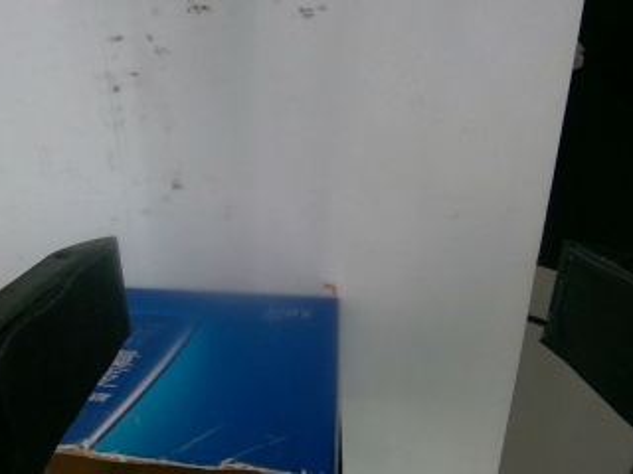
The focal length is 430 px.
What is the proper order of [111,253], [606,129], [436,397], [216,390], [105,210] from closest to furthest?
1. [111,253]
2. [216,390]
3. [105,210]
4. [436,397]
5. [606,129]

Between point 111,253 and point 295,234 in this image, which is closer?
point 111,253

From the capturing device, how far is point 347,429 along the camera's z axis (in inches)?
14.56

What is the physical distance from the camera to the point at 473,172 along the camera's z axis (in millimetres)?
293

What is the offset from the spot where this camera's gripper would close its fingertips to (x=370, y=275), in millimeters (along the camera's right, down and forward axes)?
(36, 21, 207)

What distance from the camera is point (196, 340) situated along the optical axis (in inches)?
10.37

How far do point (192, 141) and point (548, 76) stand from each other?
0.23 meters

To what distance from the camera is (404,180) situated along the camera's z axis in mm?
297

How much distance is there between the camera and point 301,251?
317 mm

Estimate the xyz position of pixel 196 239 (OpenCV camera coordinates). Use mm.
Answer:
(-90, 2, 318)

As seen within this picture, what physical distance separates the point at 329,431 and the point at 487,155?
0.661 feet

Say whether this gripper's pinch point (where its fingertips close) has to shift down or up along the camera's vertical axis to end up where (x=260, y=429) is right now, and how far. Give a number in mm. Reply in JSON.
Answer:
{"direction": "down", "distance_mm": 81}

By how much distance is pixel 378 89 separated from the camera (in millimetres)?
279

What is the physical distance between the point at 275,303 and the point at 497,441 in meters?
0.22

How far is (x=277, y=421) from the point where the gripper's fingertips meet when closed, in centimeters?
12.0

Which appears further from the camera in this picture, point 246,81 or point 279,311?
point 279,311

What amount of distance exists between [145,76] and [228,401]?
215 millimetres

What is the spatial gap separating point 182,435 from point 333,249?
0.17 metres

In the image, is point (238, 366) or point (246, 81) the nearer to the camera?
point (238, 366)

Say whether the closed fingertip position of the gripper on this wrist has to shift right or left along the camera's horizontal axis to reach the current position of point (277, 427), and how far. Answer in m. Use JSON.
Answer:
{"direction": "left", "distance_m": 0.021}

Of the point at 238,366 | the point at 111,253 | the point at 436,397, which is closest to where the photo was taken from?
the point at 111,253

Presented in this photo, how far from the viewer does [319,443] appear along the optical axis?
190mm

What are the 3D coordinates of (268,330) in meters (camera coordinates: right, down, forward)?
(-0.032, 0.061, 0.277)

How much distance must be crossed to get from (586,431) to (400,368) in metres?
1.20

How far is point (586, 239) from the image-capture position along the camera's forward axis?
1.366 ft

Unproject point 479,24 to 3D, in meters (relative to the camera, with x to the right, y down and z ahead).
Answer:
(0.099, -0.129, 0.265)

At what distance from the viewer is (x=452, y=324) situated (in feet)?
1.09
